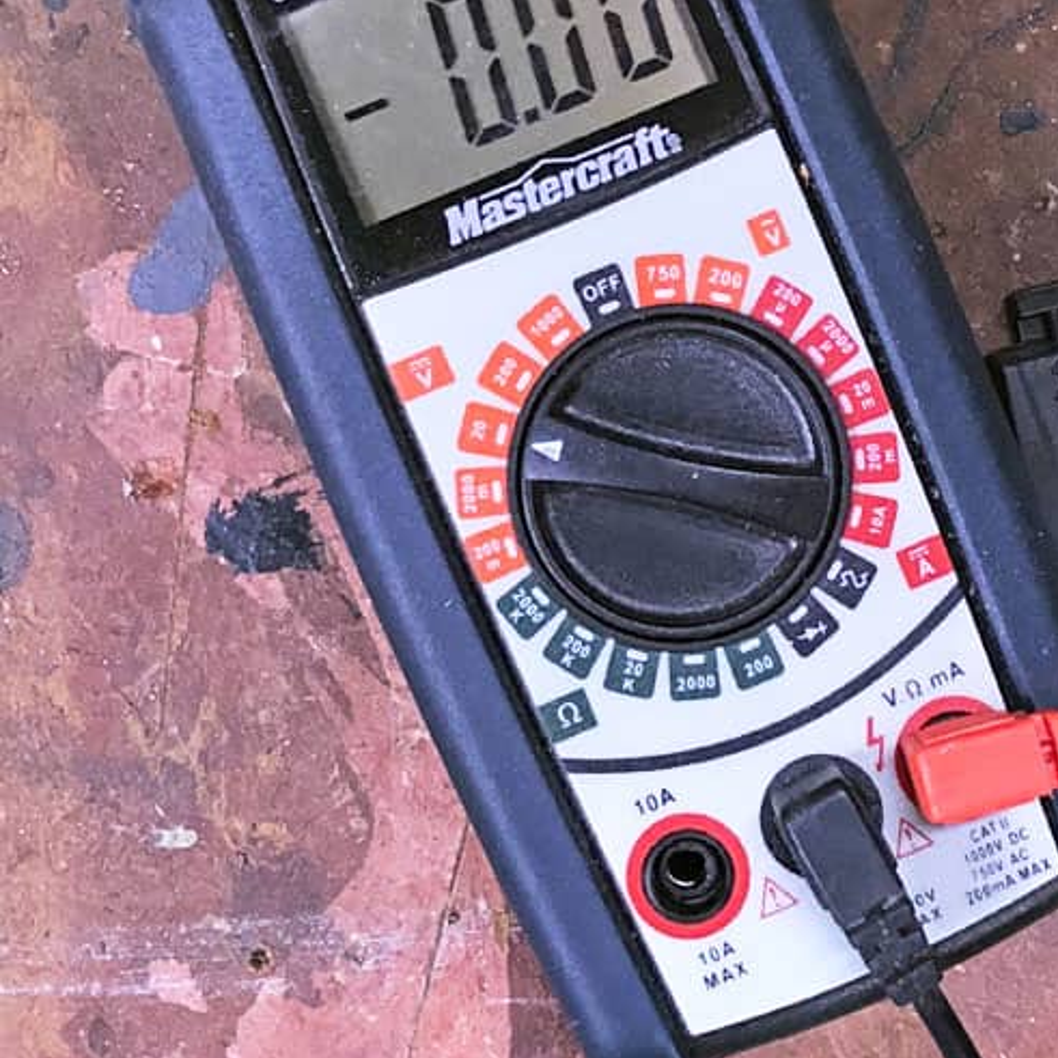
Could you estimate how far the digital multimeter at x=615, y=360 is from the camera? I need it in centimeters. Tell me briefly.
Around 36.4 cm.
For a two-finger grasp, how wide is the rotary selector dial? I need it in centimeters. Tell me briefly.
4.1 cm or so.
